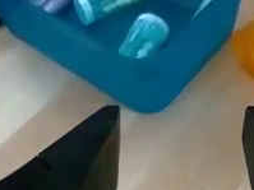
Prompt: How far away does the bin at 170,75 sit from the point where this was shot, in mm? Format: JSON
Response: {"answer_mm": 262}

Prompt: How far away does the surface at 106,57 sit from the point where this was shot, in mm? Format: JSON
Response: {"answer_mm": 250}

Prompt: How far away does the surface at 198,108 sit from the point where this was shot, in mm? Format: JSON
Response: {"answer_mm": 286}

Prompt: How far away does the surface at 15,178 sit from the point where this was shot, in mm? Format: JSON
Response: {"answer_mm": 71}

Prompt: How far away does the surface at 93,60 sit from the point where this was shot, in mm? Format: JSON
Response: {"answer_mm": 267}

